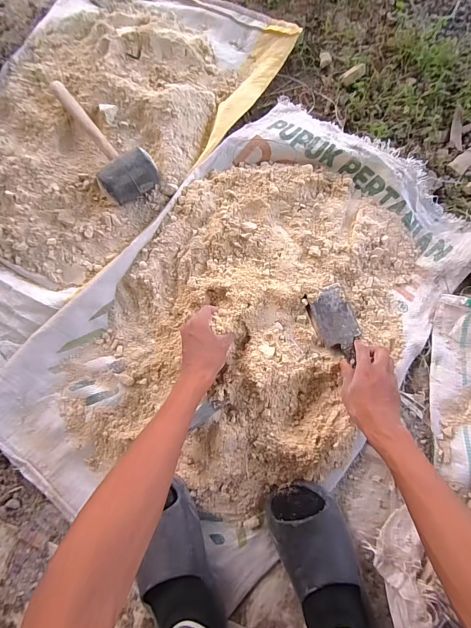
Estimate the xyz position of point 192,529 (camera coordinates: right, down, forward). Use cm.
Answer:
(-6.3, 31.3, 44.5)

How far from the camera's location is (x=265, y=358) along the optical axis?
18.66 inches

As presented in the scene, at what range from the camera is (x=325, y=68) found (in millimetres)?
647

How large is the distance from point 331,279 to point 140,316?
0.341m

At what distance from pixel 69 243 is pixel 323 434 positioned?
553 mm

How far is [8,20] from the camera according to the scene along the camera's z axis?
721 mm

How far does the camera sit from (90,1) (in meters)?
0.698

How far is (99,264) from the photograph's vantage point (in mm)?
567

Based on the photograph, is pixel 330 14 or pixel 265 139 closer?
pixel 265 139

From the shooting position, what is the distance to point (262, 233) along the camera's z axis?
1.812ft

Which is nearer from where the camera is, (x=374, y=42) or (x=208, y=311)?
(x=208, y=311)

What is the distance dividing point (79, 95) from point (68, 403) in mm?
591

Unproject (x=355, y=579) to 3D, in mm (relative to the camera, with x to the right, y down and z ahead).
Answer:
(166, 368, 427)

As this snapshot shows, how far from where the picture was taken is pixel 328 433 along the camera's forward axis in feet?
1.541

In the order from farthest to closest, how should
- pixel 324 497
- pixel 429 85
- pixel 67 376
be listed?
pixel 429 85 → pixel 67 376 → pixel 324 497

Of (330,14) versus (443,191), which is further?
(330,14)

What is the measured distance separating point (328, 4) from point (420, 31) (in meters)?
0.202

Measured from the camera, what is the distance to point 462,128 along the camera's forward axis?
1.912 ft

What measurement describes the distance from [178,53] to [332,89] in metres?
0.325

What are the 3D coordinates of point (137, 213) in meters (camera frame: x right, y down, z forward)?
(-0.184, -0.190, 0.579)

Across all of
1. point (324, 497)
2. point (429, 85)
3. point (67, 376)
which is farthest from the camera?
point (429, 85)

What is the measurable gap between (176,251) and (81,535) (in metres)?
0.420

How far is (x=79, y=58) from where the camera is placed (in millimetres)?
645
